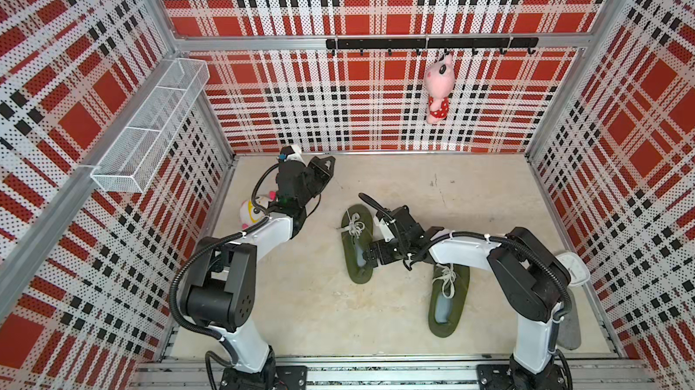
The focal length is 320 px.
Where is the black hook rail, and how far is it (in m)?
(474, 45), 0.916 m
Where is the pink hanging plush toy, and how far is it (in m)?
(439, 72), 0.918 m
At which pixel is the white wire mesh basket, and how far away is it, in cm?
(126, 167), 69.3 cm
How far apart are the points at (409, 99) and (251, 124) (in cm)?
58.6
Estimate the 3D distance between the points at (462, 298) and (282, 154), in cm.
61.1
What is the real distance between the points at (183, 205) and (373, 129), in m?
0.692
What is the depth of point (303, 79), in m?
1.035
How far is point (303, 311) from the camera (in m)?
0.872
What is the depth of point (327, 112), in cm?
115.3
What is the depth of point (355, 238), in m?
0.930
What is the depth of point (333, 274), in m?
0.930
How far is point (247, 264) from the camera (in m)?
0.490
